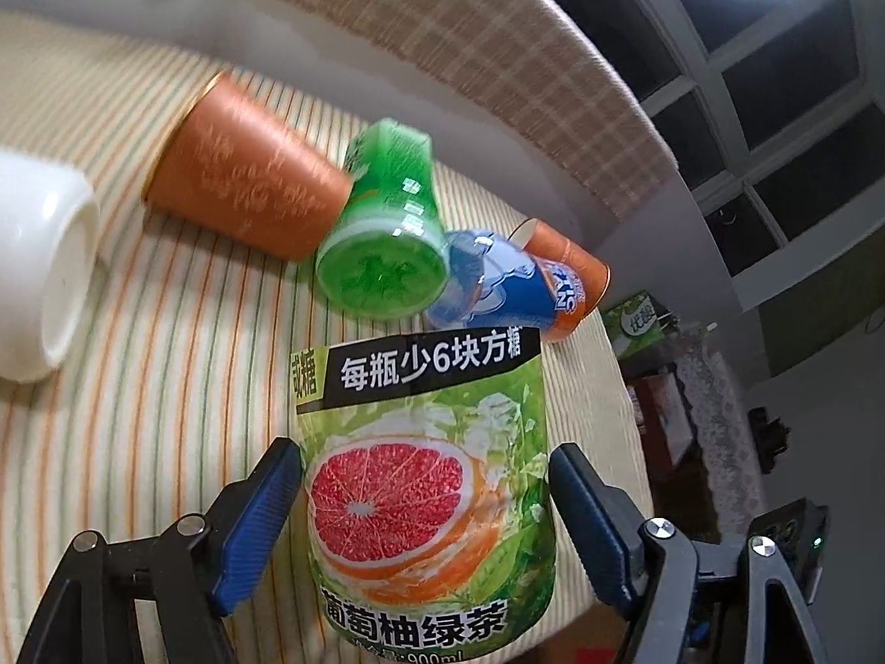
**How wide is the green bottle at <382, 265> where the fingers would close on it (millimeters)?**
49 mm.

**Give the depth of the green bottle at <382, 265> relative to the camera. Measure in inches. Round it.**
7 in.

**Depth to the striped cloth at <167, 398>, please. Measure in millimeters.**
130 mm.

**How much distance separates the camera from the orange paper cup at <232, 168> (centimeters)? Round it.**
13 cm.

